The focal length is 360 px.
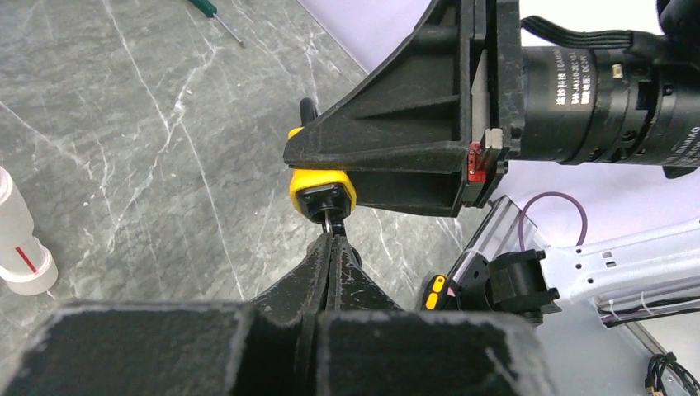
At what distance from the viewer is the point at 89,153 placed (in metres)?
0.396

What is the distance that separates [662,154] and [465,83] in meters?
0.101

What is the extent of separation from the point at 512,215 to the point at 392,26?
1.447ft

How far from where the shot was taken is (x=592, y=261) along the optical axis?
0.393m

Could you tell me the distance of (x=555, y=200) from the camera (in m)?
0.675

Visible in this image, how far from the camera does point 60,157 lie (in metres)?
0.381

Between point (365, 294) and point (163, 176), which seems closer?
point (365, 294)

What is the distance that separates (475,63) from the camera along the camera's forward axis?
16.0 centimetres

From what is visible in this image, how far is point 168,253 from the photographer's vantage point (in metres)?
0.384

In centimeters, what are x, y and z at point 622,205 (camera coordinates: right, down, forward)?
(47.1, 1.0, 60.7)

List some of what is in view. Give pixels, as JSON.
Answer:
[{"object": "thin silver-grey key", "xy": [328, 224]}]

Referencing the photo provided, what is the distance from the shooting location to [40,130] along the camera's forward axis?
38.4cm

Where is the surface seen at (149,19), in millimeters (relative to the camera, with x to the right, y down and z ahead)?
(-297, -270, 526)

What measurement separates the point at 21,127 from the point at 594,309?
0.933m

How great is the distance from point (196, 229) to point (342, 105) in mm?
311

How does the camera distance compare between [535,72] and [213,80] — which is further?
[213,80]

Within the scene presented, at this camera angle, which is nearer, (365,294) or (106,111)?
(365,294)

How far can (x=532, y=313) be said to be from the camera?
419 millimetres
